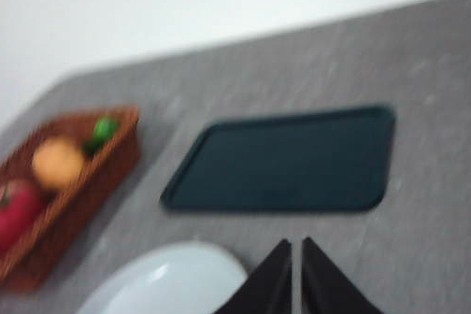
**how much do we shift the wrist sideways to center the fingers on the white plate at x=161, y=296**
From here, 13 centimeters to the left.

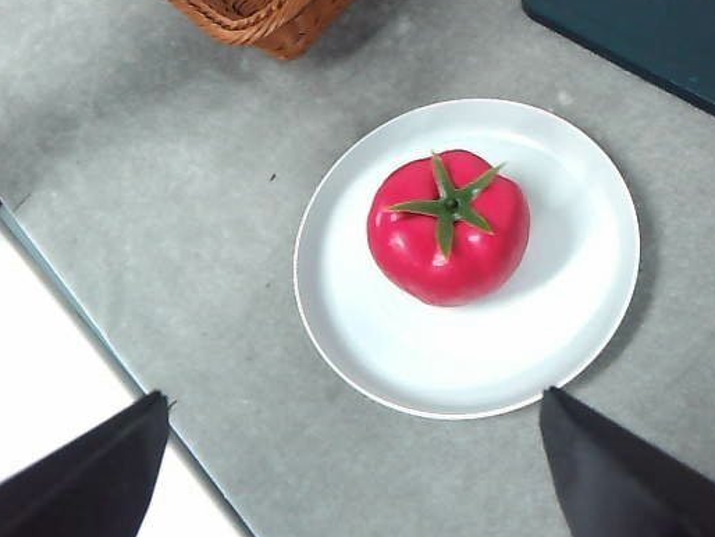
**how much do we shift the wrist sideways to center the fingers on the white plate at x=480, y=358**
From here, 7 centimeters to the right.

